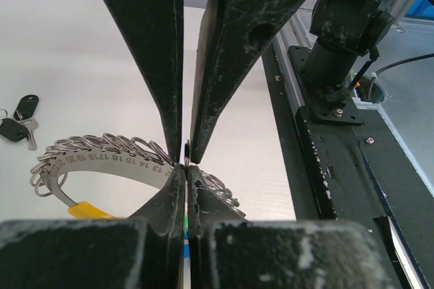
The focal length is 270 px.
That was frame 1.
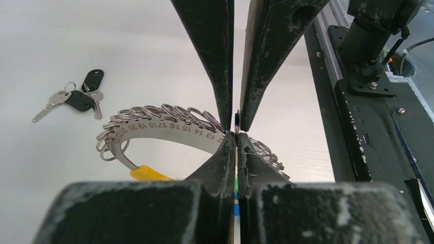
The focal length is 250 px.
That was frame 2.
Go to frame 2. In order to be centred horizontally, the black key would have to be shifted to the right.
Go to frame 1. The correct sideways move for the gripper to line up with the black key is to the left.
